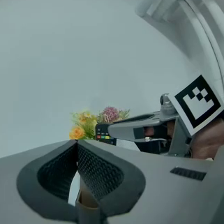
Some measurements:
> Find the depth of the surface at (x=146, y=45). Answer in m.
Approximately 0.782 meters.
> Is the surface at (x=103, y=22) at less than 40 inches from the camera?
Yep.
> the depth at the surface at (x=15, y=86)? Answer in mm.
Approximately 470 millimeters.
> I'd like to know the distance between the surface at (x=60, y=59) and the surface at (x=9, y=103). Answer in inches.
Approximately 18.0 inches.
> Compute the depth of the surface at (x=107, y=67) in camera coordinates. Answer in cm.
Approximately 66.8 centimeters.
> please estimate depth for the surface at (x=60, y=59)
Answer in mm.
Approximately 568 millimeters.
